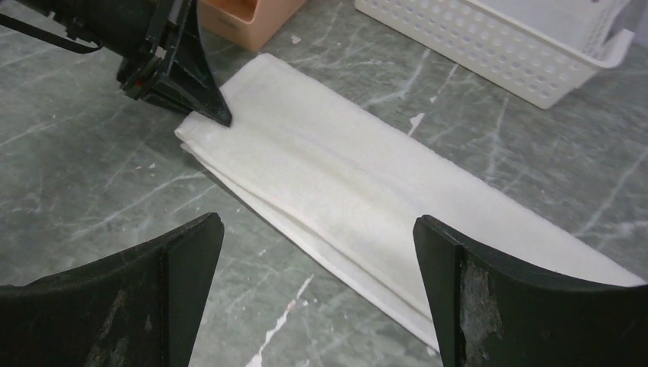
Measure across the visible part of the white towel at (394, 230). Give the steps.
True size ≈ 16.0 cm
Opposite edges: (357, 292), (440, 156)
Apparent size = sqrt((440 - 357)^2 + (292 - 156)^2) = 159 px
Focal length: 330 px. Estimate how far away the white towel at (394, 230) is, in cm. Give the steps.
Distance = focal length * true size / apparent size = 330 * 16.0 / 159 = 33.2 cm
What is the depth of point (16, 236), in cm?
29.4
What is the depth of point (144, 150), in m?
0.335
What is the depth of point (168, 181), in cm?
32.3
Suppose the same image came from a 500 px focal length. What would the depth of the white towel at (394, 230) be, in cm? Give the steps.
Distance = focal length * true size / apparent size = 500 * 16.0 / 159 = 50.3 cm
